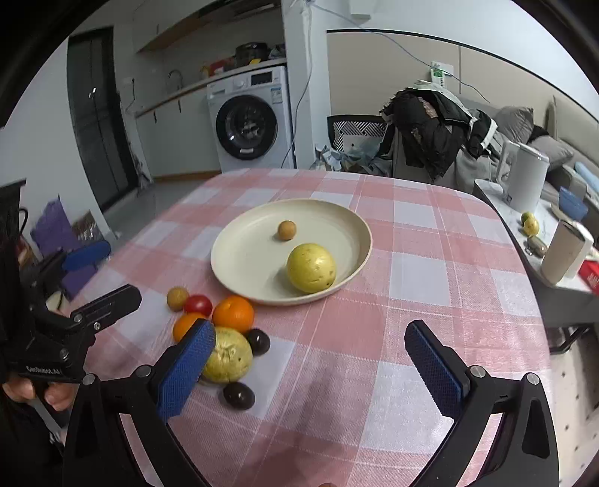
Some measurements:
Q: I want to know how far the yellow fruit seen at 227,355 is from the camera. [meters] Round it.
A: 0.15 m
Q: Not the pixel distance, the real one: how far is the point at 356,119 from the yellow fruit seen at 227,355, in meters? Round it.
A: 1.86 m
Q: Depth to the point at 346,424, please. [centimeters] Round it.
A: 14 cm
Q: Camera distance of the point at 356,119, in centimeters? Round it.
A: 154 cm
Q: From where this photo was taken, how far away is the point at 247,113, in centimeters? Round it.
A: 139 cm
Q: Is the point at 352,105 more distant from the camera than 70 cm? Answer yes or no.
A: yes
